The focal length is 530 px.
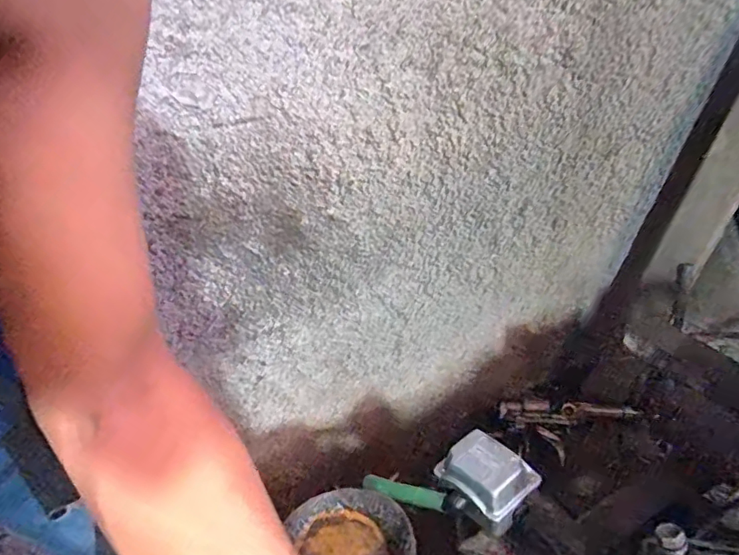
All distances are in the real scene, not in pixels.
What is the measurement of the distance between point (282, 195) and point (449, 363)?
63.3 cm

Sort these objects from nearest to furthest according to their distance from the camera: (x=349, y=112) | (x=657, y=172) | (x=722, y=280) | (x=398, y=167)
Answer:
(x=349, y=112) < (x=398, y=167) < (x=657, y=172) < (x=722, y=280)

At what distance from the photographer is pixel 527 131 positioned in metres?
1.039

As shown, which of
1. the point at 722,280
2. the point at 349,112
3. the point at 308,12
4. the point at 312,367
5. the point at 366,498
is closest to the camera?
the point at 366,498

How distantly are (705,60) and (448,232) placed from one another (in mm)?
666

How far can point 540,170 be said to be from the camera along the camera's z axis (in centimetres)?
111.2

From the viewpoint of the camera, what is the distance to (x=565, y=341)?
4.563ft

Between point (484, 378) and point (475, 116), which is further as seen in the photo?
point (484, 378)

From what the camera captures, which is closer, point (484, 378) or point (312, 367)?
point (312, 367)

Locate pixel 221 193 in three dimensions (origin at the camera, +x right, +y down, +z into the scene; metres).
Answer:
(-0.233, -0.132, 0.836)

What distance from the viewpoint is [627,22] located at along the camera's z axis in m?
0.996

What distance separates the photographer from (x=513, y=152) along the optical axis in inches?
41.38

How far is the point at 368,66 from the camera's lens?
84.2 cm

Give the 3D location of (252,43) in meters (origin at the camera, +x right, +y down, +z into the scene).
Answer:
(-0.167, -0.334, 0.760)

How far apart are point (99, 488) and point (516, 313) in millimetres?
1154

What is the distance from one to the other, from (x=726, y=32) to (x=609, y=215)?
432mm

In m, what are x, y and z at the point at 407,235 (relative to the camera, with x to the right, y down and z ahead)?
(0.073, -0.081, 1.040)

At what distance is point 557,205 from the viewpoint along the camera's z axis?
3.901 ft

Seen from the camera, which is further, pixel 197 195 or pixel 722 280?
pixel 722 280

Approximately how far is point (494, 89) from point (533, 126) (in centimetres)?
12.9

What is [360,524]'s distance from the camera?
49.1 cm

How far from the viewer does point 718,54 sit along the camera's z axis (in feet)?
3.708

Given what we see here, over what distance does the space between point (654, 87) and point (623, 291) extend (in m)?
0.482
